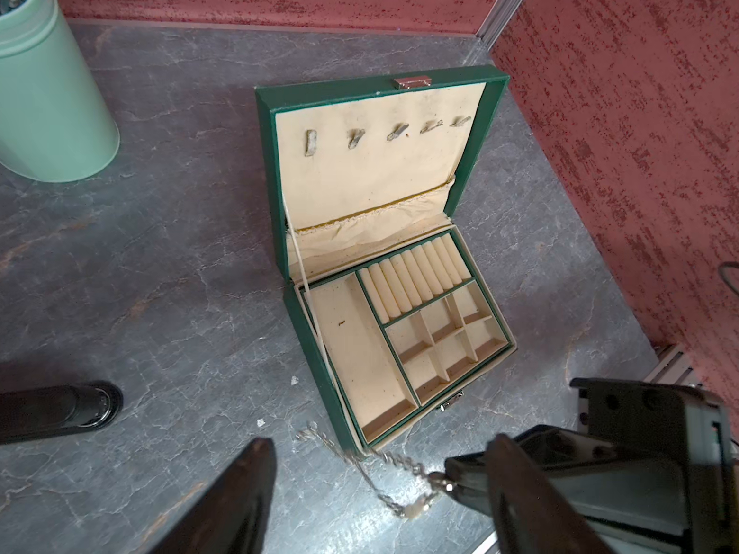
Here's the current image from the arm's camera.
<question>Along the gripper's pointing direction, how far is the fingertip plane from the jewelry box at x=315, y=346?</question>
<answer>approximately 184 mm</answer>
<question>How far apart sideways are the gripper tips and the jewelry box at x=315, y=346, and in what direction?</question>
<answer>left: 62 mm</answer>
